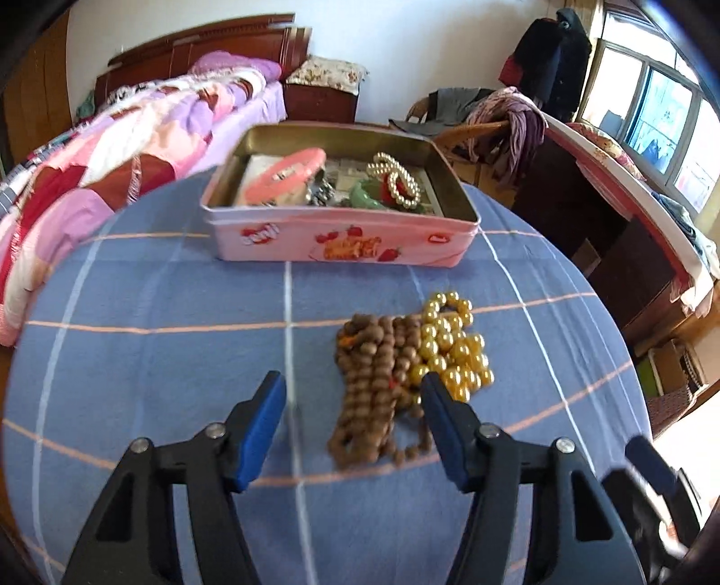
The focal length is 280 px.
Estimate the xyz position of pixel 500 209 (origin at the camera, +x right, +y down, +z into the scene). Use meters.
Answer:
(0.175, -0.114, 0.276)

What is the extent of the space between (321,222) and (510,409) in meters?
0.169

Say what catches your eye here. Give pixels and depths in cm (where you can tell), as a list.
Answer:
- pearl bracelet (396, 180)
- open pink tin (342, 243): 18.4 cm
- pink quilt (113, 149)
- blue checked tablecloth (158, 315): 15.0 cm

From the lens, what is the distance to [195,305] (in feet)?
0.524

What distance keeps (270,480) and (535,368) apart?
18.5cm

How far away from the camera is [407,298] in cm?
18.7

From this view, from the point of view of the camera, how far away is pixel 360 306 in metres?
0.178

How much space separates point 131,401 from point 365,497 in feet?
0.453

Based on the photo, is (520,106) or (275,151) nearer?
(275,151)

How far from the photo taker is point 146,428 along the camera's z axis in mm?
108

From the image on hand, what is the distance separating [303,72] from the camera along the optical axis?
53.55 inches

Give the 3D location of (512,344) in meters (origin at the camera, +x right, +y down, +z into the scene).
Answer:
(0.117, 0.028, 0.175)

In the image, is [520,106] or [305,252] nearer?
[305,252]

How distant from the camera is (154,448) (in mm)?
62

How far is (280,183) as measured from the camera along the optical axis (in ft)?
0.629

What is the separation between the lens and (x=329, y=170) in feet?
0.861

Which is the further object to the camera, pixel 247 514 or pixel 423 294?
pixel 423 294

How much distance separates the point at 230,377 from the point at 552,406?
8.24 inches
